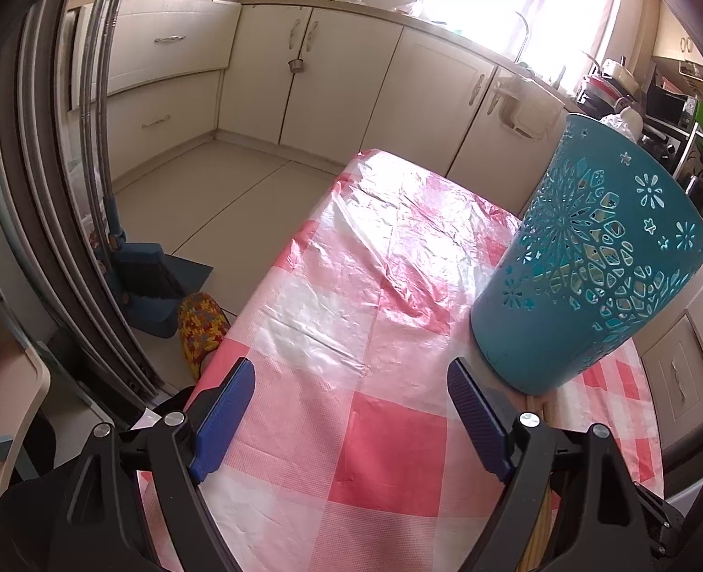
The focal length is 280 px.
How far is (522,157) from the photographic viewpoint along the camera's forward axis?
0.872 m

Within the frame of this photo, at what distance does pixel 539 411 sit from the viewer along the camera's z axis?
0.153 meters

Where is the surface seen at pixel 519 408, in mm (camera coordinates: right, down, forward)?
(112, 82, 151)

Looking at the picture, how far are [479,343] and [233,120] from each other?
1394 millimetres

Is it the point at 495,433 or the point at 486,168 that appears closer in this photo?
the point at 495,433

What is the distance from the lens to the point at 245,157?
44.49 inches

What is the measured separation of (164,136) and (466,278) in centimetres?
121.3

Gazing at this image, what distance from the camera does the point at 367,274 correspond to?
0.624 feet

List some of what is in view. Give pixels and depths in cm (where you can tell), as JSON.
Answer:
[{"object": "colourful slipper", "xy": [200, 332], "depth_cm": 47.4}, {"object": "broom", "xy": [155, 281], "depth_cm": 41.2}, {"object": "basket", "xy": [595, 281]}]

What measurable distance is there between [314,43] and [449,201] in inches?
39.13

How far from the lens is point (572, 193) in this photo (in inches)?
4.16

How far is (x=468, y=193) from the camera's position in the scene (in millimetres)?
372

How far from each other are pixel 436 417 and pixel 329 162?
120.9 centimetres

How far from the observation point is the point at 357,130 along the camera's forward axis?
1024mm

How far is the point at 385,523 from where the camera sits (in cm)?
8.9

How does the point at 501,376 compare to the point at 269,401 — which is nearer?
the point at 269,401

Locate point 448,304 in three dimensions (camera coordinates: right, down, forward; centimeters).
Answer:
(7.1, 1.4, 19.8)

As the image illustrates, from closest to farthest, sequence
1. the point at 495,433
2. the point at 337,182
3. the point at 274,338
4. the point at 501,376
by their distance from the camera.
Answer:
the point at 495,433 → the point at 274,338 → the point at 501,376 → the point at 337,182
